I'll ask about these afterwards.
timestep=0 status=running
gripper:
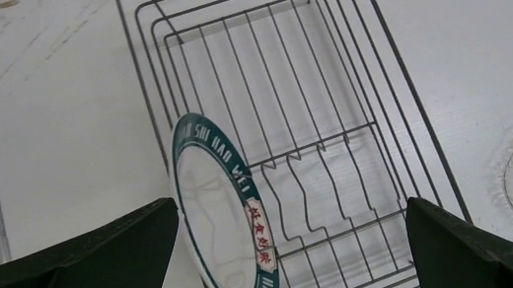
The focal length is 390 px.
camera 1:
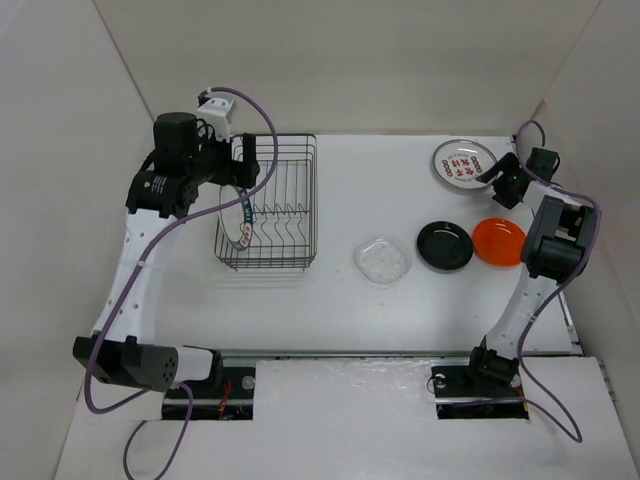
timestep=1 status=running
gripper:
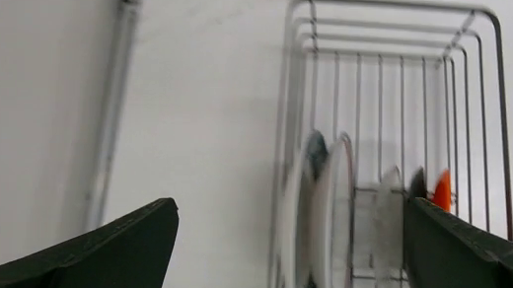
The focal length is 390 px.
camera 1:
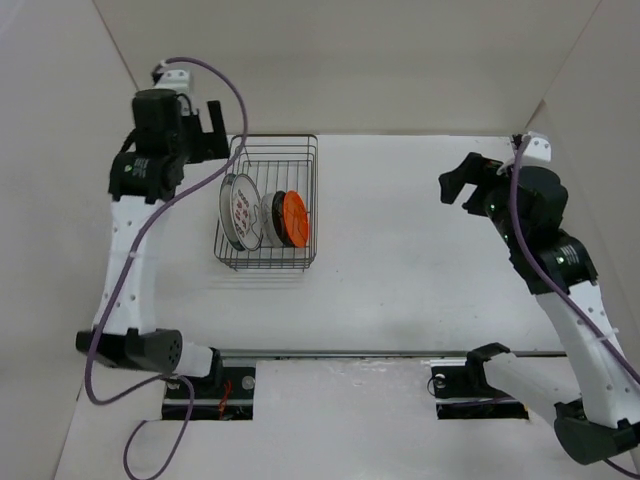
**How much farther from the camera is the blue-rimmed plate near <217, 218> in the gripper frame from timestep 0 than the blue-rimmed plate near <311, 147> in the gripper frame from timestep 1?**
8.3cm

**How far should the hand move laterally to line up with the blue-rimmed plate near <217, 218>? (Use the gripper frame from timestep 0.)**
left 9.5cm

